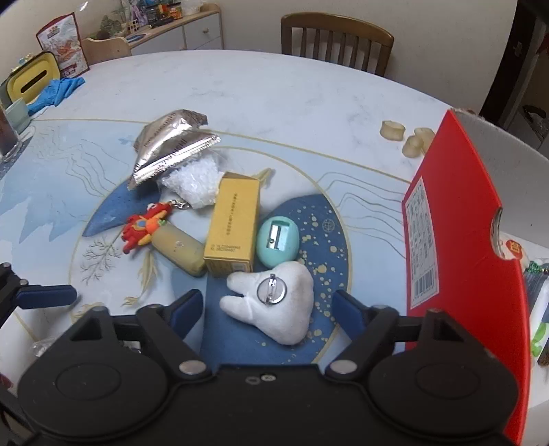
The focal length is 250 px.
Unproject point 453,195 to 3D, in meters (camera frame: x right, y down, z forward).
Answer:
(0.115, -0.024, 0.129)

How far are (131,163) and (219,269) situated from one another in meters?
0.185

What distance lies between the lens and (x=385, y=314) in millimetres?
87

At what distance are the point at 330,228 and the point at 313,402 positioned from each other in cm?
17.3

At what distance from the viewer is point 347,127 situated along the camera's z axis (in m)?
0.288

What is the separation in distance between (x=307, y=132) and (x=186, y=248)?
0.193 metres

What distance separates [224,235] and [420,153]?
0.835 feet

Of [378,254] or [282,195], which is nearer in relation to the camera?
[378,254]

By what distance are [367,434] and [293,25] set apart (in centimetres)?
113.6

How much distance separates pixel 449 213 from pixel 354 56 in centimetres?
104.2

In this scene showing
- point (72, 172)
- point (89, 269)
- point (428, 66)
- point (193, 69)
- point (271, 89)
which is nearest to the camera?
point (89, 269)

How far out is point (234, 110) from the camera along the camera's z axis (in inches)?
12.11

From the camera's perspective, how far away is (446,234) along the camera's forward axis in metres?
0.132

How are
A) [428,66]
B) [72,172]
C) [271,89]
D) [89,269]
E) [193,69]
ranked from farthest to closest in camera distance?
[428,66]
[193,69]
[271,89]
[72,172]
[89,269]

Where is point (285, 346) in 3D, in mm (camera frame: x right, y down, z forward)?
(11, 74, 158)

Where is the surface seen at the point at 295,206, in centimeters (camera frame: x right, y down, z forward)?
(2.3, -2.4, 22.0)

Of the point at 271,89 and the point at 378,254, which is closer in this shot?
the point at 378,254

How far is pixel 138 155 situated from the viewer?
222 millimetres

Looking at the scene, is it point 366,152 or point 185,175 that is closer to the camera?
point 185,175

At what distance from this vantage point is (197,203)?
205mm

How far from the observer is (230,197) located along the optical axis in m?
0.184

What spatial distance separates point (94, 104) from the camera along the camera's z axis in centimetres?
36.4

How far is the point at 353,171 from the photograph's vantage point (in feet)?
0.805
